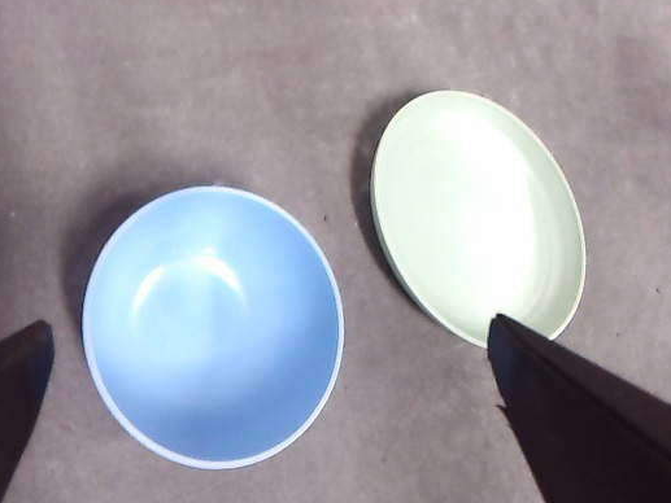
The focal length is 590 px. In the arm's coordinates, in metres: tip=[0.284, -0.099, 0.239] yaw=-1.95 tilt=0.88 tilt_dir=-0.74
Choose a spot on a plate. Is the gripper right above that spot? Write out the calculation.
Plate: pixel (478, 211)
Where the gripper would land: (125, 410)
Gap right in the image: about 0.265 m
Gap up in the image: about 0.159 m
Image right, in the arm's axes = (cos(yaw), sin(yaw)) = (cos(-1.95), sin(-1.95)) = (-0.370, -0.929)
Image up, in the arm's axes = (-sin(yaw), cos(yaw)) = (0.929, -0.370)
Move = gap right * image right + gap up * image up = 0.265 * (-0.370, -0.929) + 0.159 * (0.929, -0.370) = (0.050, -0.305) m
Goal = tip + move = (0.284, -0.099) + (0.050, -0.305) = (0.334, -0.404) m
Distance to move = sqrt(0.050^2 + (-0.305)^2) = 0.309 m
Lined up (within 0.02 m)? 0.309 >= 0.02, so no
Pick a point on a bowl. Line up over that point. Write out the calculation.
Bowl: pixel (213, 326)
Where the gripper would land: (125, 410)
Gap right in the image: about 0.054 m
Gap up in the image: about 0.052 m
Image right, in the arm's axes = (cos(yaw), sin(yaw)) = (cos(-1.95), sin(-1.95)) = (-0.370, -0.929)
Image up, in the arm's axes = (-sin(yaw), cos(yaw)) = (0.929, -0.370)
Move = gap right * image right + gap up * image up = 0.054 * (-0.370, -0.929) + 0.052 * (0.929, -0.370) = (0.028, -0.069) m
Goal = tip + move = (0.284, -0.099) + (0.028, -0.069) = (0.312, -0.168) m
Distance to move = sqrt(0.028^2 + (-0.069)^2) = 0.074 m
Lined up before the move (within 0.02 m)? 0.074 >= 0.02, so no
